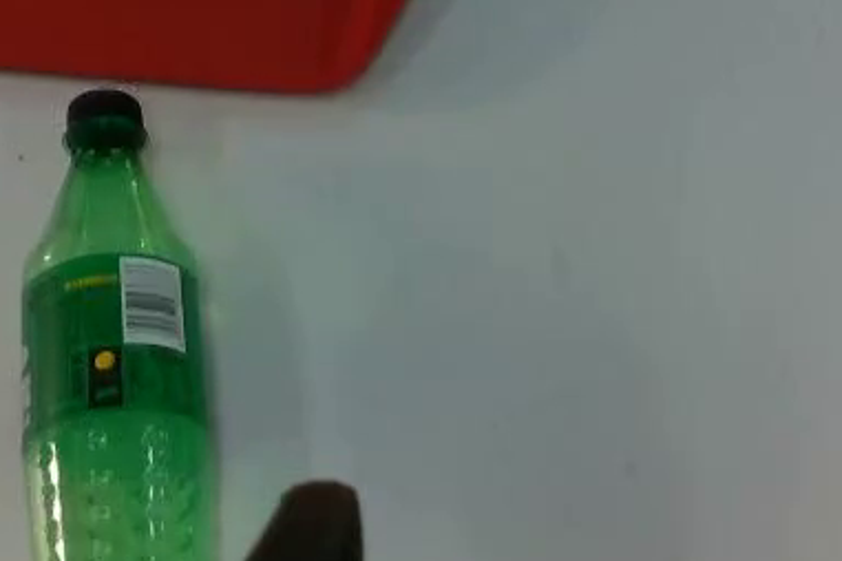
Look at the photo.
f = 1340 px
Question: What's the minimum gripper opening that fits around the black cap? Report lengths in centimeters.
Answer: Looks like 2.8 cm.

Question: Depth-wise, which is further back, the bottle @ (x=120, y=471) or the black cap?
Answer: The more distant is the black cap.

